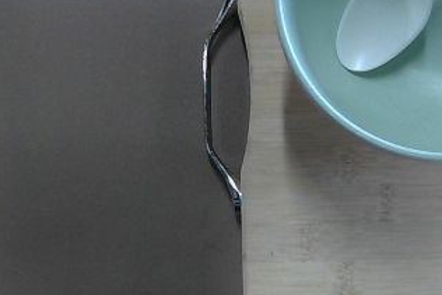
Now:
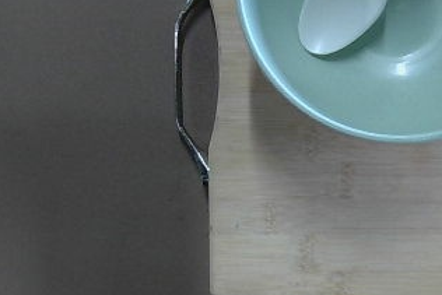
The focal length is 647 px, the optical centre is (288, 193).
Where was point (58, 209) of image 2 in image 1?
[82, 238]
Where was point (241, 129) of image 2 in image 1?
[274, 151]
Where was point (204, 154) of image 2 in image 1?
[236, 178]
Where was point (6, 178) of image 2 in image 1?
[28, 207]
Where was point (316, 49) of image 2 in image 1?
[355, 66]
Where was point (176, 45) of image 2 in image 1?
[205, 66]
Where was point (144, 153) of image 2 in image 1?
[173, 178]
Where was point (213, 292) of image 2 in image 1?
out of view
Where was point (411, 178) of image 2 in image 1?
out of view
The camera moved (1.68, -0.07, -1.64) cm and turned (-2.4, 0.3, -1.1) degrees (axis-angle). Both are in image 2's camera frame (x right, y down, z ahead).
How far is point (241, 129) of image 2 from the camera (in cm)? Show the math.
Same point in image 1: (274, 151)
Lens distortion: small
Corrected for the turn = (274, 151) rotated by (2.4, -0.3, 1.1) degrees = (272, 123)
Disparity in x = 272 - 241 = 31 px
Pixels from centre = 272 - 288 = -16 px
Depth = (focal length · move right - pixels from centre · move ahead) / disparity = (647 · 1.68 - (-16) · (-1.64)) / 31 = (1086.96 - 26.24) / 31 = 1060.72 / 31 = 34.2 cm
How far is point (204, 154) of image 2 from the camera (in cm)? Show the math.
Same point in image 1: (236, 178)
Lens distortion: small
Corrected for the turn = (236, 178) rotated by (2.4, -0.3, 1.1) degrees = (233, 150)
Disparity in x = 233 - 204 = 29 px
Pixels from centre = 233 - 288 = -55 px
Depth = (focal length · move right - pixels from centre · move ahead) / disparity = (647 · 1.68 - (-55) · (-1.64)) / 29 = (1086.96 - 90.2) / 29 = 996.76 / 29 = 34.4 cm
